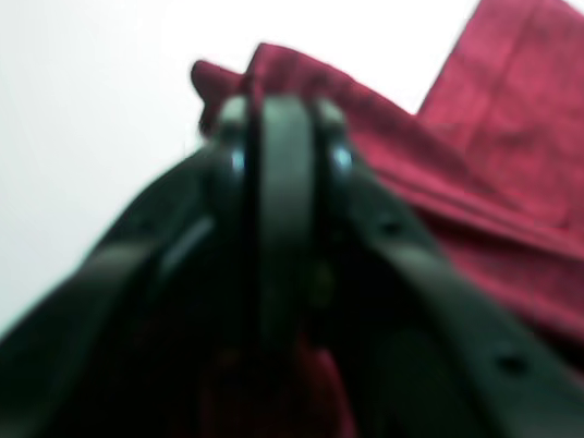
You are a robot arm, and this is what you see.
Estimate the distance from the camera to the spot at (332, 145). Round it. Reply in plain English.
The camera is 11 centimetres from the spot at (332, 145).
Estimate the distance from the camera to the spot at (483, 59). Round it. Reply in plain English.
The camera is 23 centimetres from the spot at (483, 59).
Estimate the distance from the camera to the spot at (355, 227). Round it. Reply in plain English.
The camera is 9 centimetres from the spot at (355, 227).
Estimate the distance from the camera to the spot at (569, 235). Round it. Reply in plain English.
The camera is 20 centimetres from the spot at (569, 235).
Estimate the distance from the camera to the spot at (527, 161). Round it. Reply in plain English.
The camera is 21 centimetres from the spot at (527, 161).
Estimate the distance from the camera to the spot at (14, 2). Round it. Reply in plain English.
The camera is 23 centimetres from the spot at (14, 2).
